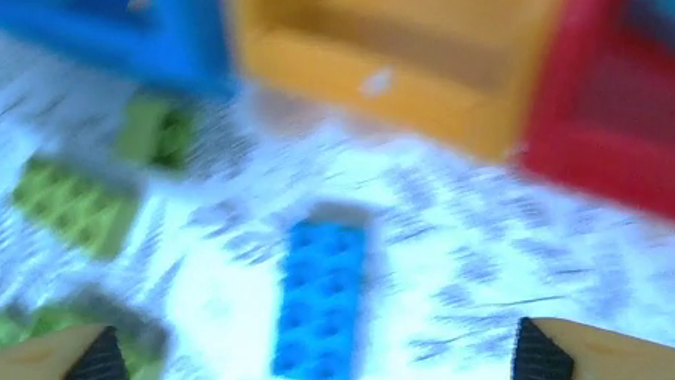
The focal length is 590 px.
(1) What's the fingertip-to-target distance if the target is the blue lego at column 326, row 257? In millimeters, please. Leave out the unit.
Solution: 144
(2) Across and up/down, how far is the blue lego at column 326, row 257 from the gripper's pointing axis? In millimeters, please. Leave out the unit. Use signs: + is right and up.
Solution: [6, -76]
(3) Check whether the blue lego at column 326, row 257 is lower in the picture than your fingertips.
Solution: no
